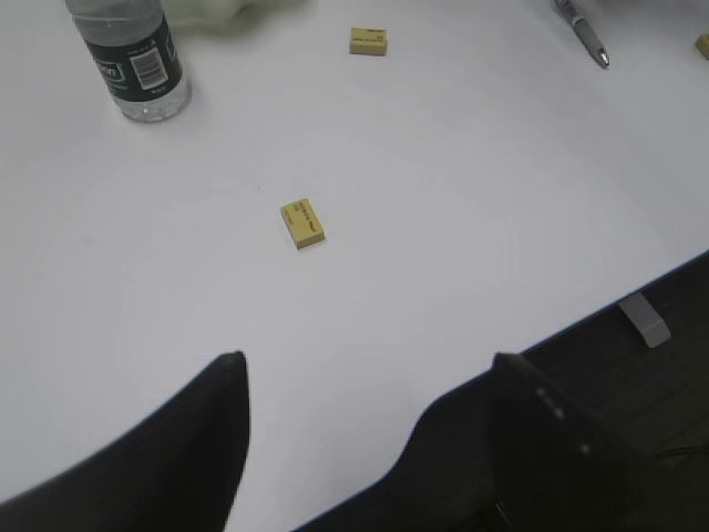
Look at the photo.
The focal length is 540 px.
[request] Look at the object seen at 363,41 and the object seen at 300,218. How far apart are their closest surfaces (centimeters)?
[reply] 16.9
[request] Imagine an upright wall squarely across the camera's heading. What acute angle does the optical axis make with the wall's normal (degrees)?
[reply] 62
